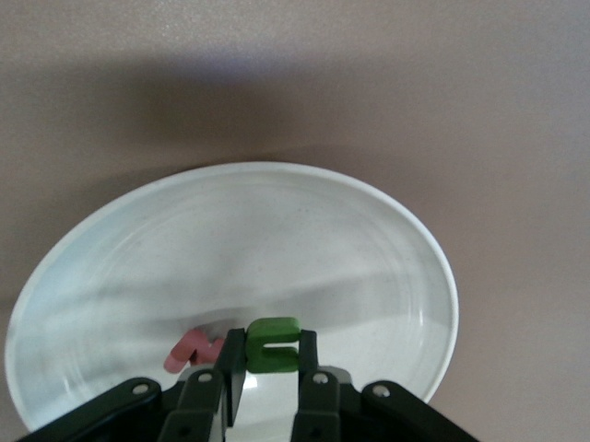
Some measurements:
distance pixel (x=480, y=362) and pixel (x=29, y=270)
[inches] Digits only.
10.0
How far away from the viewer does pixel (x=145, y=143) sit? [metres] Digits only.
0.139
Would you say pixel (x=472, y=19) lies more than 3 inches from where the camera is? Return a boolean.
true
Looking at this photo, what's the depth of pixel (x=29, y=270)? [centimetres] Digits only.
15.2
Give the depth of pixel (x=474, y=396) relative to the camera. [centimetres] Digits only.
23.9
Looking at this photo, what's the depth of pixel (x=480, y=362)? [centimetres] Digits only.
22.6
